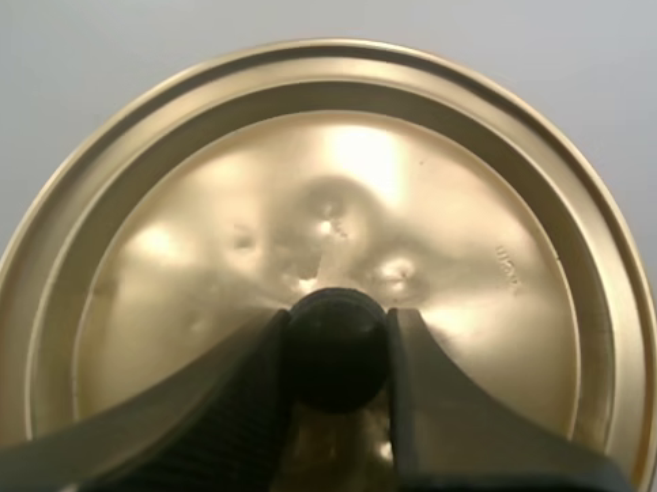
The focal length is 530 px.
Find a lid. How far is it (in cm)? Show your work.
Pixel: (282, 173)
Edges: (14, 238), (644, 275)
Size in pixels = sqrt((644 - 14)^2 + (275 - 238)^2) = 631 px
True size ≈ 16.7 cm
Depth = focal length * true size / size in pixels = 530 * 16.7 / 631 = 14.0 cm
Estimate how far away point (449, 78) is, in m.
0.150
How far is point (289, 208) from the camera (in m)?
0.146
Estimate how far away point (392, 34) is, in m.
0.417
